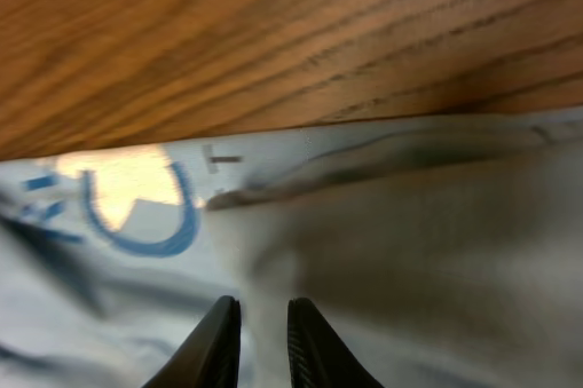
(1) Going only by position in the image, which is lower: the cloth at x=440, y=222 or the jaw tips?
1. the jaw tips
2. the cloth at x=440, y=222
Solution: 1
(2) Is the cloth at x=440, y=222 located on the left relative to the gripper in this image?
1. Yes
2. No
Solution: 2
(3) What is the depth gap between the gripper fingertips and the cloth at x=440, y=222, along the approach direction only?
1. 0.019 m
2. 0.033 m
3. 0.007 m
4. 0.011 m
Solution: 2
